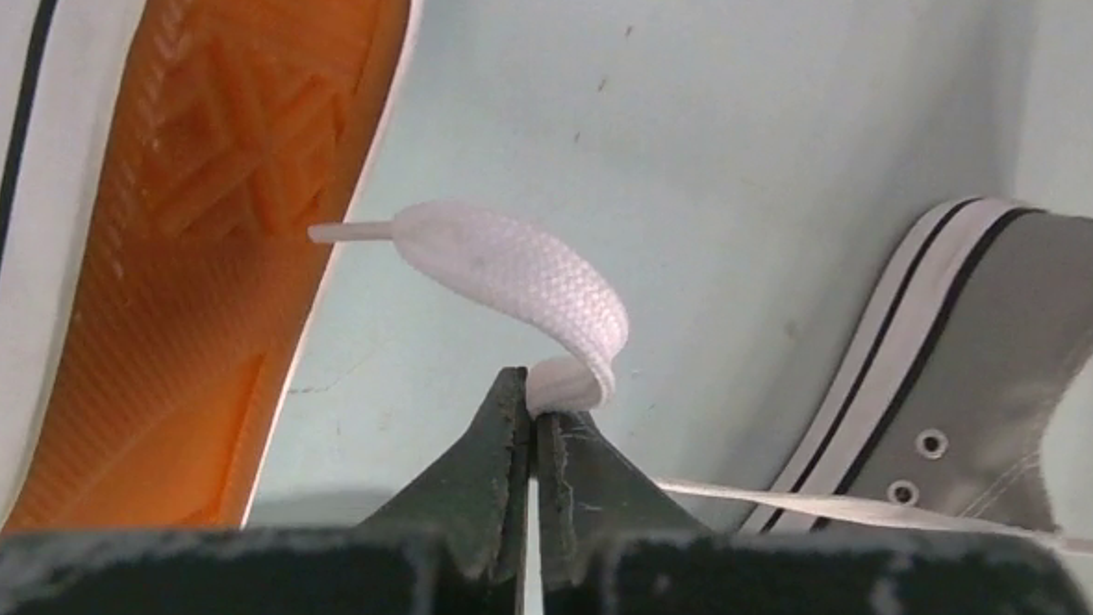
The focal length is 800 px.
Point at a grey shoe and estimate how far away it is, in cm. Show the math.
Position in the image: (1014, 286)
Edges: (929, 508), (1080, 219)
Size in the image = sqrt((1080 - 929)^2 + (508 - 219)^2) = 326 px
Real size ≈ 9.4 cm
Distance = focal length * real size / size in the image = 800 * 9.4 / 326 = 23.1 cm
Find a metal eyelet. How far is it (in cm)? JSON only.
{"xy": [932, 443], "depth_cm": 23.4}
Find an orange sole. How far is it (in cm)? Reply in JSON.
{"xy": [273, 26], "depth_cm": 11.4}
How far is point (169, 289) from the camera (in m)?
0.118
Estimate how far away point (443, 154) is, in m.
0.191
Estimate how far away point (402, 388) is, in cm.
20.1
